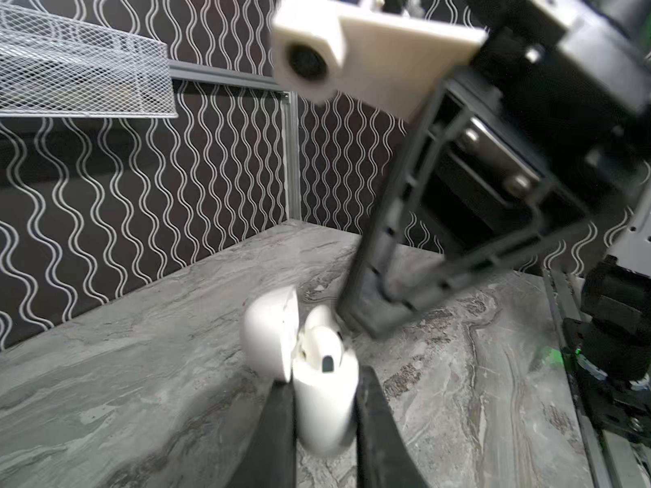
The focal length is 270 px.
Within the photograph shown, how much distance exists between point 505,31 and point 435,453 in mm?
344

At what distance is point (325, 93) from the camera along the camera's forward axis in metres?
0.13

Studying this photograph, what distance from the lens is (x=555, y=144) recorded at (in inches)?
3.36

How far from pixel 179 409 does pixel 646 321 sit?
0.53 m

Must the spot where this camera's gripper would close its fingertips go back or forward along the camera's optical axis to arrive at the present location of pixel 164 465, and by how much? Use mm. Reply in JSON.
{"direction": "forward", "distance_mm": 190}

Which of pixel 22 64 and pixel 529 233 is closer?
pixel 529 233

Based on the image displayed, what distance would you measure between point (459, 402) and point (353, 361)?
333 millimetres

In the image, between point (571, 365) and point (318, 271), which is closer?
point (571, 365)

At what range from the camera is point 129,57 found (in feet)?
1.27

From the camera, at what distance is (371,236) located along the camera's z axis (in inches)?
3.64

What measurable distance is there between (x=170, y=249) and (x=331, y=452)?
67.1 cm

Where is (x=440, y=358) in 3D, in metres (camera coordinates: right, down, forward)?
(0.167, 0.154, 0.401)

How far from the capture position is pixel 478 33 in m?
0.10

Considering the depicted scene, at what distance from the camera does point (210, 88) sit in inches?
25.43

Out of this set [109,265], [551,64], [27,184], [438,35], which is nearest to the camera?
[551,64]

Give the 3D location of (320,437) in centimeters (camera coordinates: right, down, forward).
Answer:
(-0.1, 5.0, 7.9)

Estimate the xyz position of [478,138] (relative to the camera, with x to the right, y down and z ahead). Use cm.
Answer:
(5.1, -3.3, 8.8)

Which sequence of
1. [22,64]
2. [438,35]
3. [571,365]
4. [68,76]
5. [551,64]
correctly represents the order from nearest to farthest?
1. [551,64]
2. [438,35]
3. [22,64]
4. [68,76]
5. [571,365]

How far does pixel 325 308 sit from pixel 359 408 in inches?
1.24

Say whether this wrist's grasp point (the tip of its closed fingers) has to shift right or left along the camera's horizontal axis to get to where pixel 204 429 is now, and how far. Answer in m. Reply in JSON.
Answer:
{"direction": "left", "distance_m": 0.134}

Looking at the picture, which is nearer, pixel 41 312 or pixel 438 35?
pixel 438 35

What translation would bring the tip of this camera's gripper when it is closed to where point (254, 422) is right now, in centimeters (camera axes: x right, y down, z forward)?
(-8.1, 14.3, 22.6)

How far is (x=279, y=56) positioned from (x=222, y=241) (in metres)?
0.70

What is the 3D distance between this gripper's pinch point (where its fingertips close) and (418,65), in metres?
0.12

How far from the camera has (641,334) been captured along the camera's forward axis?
300 millimetres

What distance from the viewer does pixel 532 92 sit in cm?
8.0

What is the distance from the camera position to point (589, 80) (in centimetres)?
7.0
